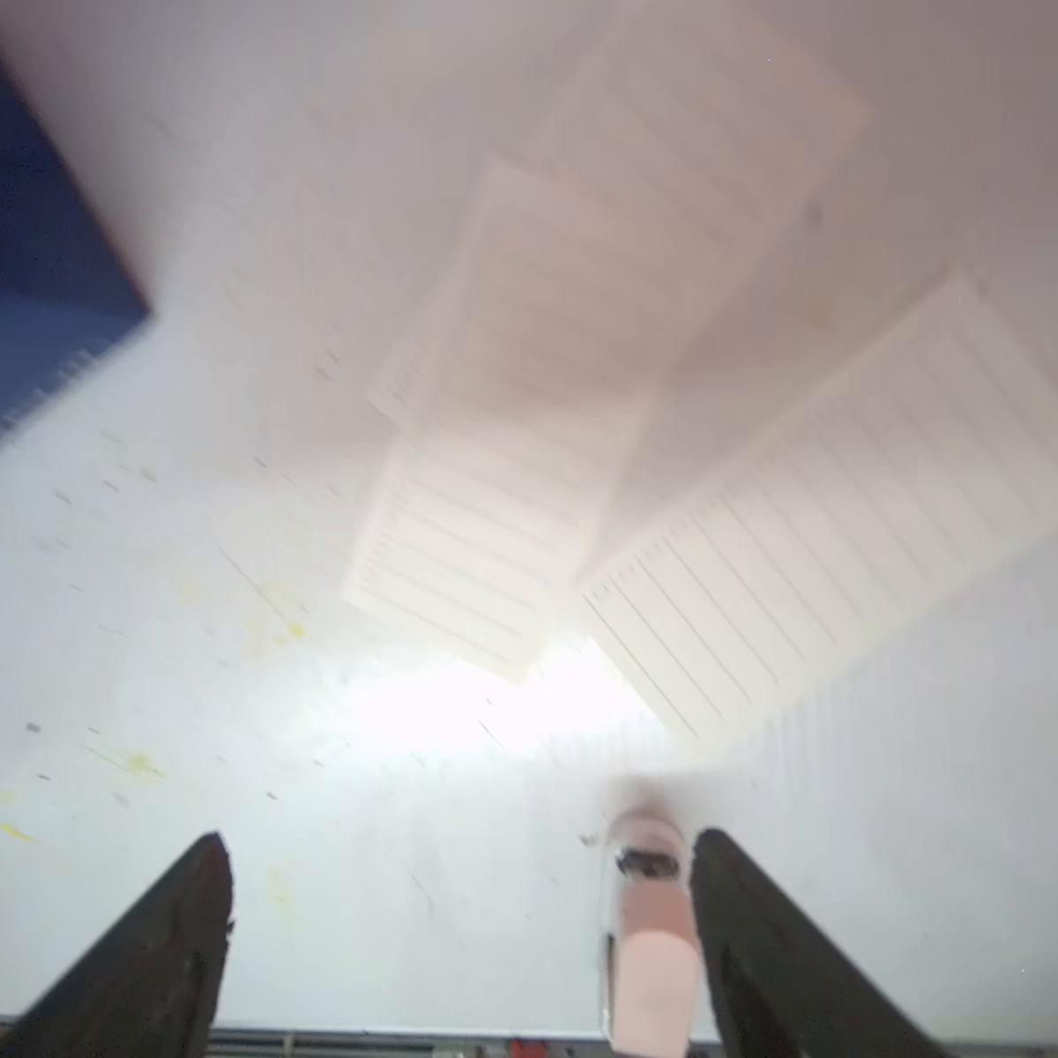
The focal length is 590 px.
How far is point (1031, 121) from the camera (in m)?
0.15
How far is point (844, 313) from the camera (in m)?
0.17
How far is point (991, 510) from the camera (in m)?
0.17
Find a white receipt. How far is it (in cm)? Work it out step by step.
Pixel: (932, 460)
Endpoints: (764, 435), (909, 622)
Apparent size = √((909 - 764)² + (622 - 435)²) = 237 px
Real size ≈ 7.0 cm
Depth = focal length × real size / apparent size = 590 × 7.0 / 237 = 17.4 cm
